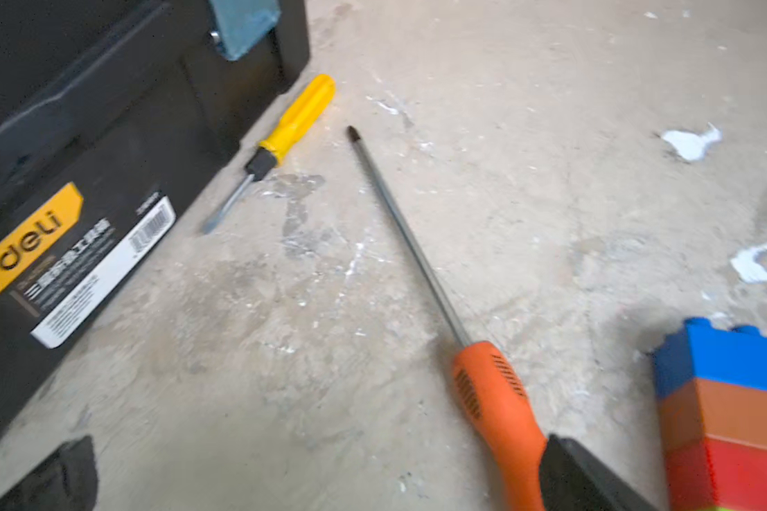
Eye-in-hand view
Q: How far does the orange-handled screwdriver at (x=491, y=394) sit to either side of the jaws?
a: 2.5 in right b: 2.5 in left
A: a: 2.5 in right
Q: In the direction the gripper is pointing, how far off is the orange-handled screwdriver at (x=491, y=394)?
a: 2.6 in b: 1.6 in
A: a: 2.6 in
